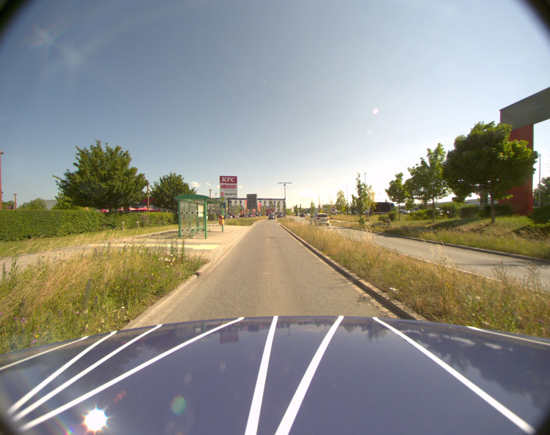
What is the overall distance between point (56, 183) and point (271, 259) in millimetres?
16517

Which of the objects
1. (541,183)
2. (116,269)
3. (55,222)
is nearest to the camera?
(116,269)

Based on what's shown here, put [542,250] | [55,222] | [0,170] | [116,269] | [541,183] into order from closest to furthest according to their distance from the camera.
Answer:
[116,269] < [542,250] < [55,222] < [0,170] < [541,183]

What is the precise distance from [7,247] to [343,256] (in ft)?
44.0

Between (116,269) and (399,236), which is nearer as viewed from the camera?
(116,269)

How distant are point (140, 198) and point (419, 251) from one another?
1858 centimetres

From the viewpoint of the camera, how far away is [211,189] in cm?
3503

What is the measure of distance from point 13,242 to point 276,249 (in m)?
11.8

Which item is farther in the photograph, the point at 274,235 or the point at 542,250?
the point at 274,235

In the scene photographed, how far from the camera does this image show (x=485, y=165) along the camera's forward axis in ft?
44.5

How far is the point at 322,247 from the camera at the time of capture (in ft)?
26.8

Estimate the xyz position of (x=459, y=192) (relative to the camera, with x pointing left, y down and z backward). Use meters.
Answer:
(-15.52, -2.31, -16.34)

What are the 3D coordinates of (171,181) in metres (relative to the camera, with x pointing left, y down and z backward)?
(12.75, -4.60, -23.62)

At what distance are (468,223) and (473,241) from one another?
32.7 feet

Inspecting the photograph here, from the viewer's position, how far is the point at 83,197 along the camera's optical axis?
1307cm

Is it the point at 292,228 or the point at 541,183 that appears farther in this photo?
the point at 541,183

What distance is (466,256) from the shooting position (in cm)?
799

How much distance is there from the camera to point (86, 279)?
10.2 feet

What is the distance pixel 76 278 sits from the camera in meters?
3.30

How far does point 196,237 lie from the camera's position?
1236cm

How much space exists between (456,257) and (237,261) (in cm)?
876

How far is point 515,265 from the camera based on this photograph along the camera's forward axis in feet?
21.8

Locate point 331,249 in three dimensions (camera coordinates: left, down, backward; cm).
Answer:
(-204, 108, -705)
